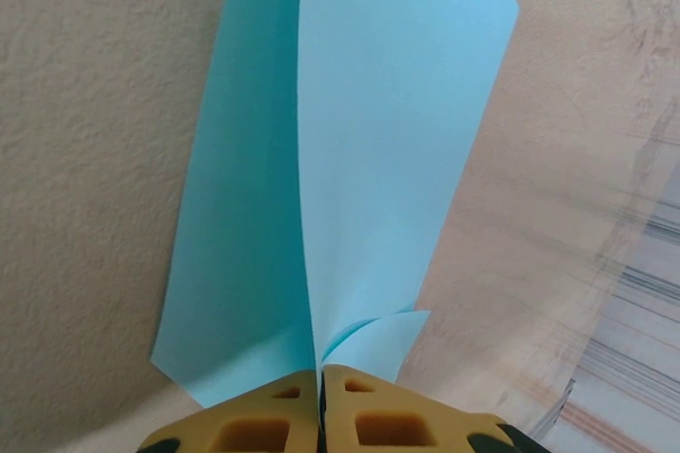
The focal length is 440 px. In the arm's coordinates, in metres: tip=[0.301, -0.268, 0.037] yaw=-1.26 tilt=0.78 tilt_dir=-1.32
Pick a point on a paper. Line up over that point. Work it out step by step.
Paper: at (354, 68)
Going straight down, the gripper lands at: (268, 344)
Offset right in the picture ≈ 0.028 m
Offset up in the picture ≈ 0.059 m
Picture right, in the arm's axes = (cos(yaw), sin(yaw)) = (cos(-1.26), sin(-1.26)) = (0.306, -0.952)
Picture up, in the arm's axes = (-sin(yaw), cos(yaw)) = (0.952, 0.306)
Move = offset right × picture right + offset up × picture up = 0.028 × (0.306, -0.952) + 0.059 × (0.952, 0.306) = (0.065, -0.009) m
Target = tip + move = (0.301, -0.268) + (0.065, -0.009) = (0.366, -0.277) m
Length of the move = √(0.065² + (-0.009)²) = 0.066 m
Already lined up (within 0.02 m)? 0.066 ≥ 0.02, so no
